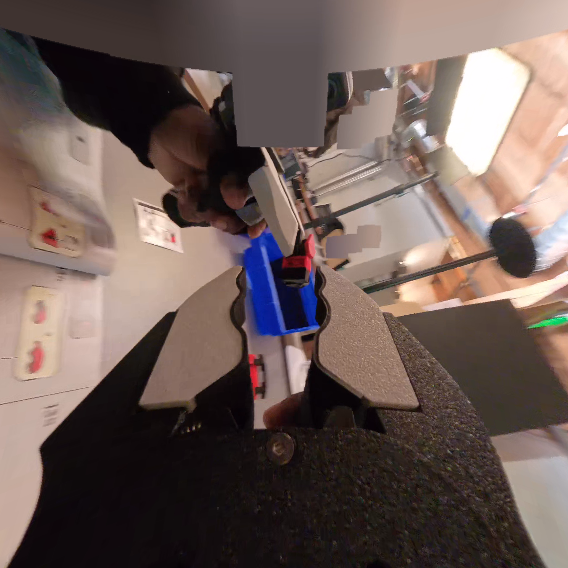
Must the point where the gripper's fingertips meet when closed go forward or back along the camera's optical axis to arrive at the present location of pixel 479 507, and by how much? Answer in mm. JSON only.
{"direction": "back", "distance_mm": 99}

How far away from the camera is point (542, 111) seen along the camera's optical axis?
266.4 centimetres

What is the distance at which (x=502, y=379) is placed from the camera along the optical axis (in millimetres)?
548

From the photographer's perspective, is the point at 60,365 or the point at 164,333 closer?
the point at 164,333

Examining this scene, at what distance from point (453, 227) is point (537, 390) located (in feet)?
17.045

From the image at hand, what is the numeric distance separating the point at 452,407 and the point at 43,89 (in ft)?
1.153

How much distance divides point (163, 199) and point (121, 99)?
73 mm

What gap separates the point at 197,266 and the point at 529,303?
316.6 cm

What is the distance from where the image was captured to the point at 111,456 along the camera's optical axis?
2.03 inches

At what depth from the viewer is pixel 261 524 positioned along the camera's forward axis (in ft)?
0.133

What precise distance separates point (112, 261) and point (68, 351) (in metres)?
0.074

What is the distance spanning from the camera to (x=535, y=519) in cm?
303.2

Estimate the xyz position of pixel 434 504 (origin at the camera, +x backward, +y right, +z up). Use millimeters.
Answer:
(-43, 27, -40)

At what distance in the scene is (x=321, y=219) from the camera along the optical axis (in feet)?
3.116

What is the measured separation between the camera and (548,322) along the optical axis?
2755mm

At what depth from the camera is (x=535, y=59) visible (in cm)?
256.0

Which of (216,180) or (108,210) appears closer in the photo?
(216,180)

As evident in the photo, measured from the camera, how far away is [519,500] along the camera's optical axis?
10.375 feet

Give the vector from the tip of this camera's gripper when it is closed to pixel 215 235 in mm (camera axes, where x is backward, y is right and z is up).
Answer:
(-287, -123, 79)

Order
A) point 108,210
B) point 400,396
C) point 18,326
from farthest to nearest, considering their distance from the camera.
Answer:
point 108,210, point 18,326, point 400,396

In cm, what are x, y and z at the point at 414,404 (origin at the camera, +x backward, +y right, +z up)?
(-6.3, 3.4, -3.2)

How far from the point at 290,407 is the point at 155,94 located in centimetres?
23.1

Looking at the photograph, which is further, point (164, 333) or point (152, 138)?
point (152, 138)

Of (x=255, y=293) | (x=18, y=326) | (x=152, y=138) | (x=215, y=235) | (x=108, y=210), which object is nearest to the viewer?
(x=18, y=326)

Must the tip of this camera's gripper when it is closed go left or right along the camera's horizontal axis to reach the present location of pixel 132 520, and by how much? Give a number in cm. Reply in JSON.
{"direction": "left", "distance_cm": 2.4}

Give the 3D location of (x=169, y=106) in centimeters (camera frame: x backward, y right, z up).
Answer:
(-17.6, -8.4, 13.1)

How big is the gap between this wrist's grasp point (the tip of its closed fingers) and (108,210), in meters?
0.202
